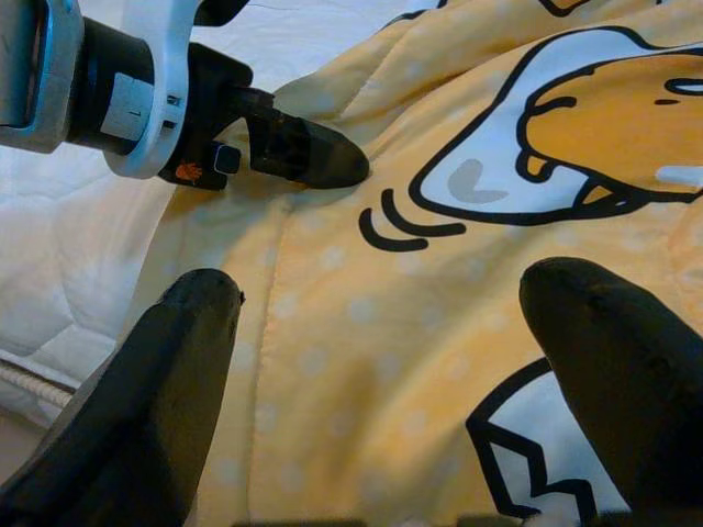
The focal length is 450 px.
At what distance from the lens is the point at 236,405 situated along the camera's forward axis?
19.7 centimetres

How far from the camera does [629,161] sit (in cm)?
22.6

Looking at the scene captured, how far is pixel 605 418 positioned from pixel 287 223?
0.174 metres

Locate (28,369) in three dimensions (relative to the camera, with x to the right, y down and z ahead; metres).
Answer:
(-0.238, 0.080, 0.326)

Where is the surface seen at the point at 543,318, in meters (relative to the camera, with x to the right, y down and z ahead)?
(0.041, 0.013, 0.094)

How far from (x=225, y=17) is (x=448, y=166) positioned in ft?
0.432

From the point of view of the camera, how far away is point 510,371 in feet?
0.599

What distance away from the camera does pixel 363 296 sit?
203 mm

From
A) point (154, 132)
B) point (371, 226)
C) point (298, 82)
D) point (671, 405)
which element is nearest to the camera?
point (671, 405)

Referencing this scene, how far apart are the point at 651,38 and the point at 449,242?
22.5cm

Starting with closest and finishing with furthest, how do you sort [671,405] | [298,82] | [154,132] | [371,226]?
[671,405] → [154,132] → [371,226] → [298,82]

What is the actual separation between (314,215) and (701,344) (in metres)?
0.180

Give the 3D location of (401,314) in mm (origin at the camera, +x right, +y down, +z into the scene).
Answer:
(22, 24, 196)

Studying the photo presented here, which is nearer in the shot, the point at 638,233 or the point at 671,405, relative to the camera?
the point at 671,405

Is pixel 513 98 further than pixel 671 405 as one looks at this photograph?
Yes

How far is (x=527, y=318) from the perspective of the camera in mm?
102

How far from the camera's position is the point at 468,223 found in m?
0.213

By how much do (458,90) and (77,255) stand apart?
28.1 cm

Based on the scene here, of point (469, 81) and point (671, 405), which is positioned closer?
point (671, 405)

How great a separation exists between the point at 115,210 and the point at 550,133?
0.984 ft

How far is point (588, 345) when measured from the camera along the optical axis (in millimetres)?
80

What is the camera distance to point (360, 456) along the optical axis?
181 millimetres

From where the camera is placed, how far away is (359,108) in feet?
0.877
